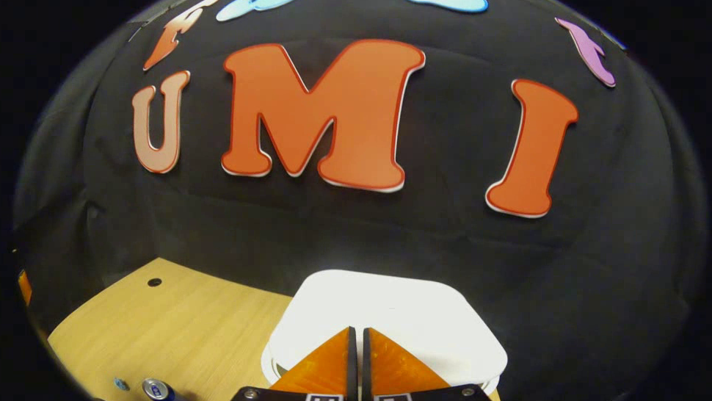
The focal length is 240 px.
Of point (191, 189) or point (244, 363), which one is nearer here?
point (244, 363)

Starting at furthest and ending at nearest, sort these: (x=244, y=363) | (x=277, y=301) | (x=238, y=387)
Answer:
(x=277, y=301)
(x=244, y=363)
(x=238, y=387)

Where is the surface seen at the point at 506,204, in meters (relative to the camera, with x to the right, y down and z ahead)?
(0.280, -0.001, 0.374)

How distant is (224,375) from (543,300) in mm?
768

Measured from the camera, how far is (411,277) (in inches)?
17.94

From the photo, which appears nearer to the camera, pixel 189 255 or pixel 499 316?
pixel 499 316

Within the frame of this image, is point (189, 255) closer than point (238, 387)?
No

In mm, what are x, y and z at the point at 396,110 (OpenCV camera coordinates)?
(63, -165, 350)

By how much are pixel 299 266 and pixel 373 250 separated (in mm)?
178

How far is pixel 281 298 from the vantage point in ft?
1.80

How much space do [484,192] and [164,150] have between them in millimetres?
726

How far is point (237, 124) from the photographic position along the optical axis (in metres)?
0.39

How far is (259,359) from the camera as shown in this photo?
0.33 meters

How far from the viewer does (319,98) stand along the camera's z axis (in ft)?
1.16

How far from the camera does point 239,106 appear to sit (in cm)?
37.1

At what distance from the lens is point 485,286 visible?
43.8 cm

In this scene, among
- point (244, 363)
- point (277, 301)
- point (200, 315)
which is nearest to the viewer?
point (244, 363)

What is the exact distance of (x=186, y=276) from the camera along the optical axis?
540 millimetres

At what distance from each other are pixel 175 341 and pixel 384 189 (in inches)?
22.35

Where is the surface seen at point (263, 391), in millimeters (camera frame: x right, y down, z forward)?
(-36, 79, 54)

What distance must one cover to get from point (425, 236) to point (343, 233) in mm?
154

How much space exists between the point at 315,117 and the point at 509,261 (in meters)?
0.49

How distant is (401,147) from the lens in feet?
1.22
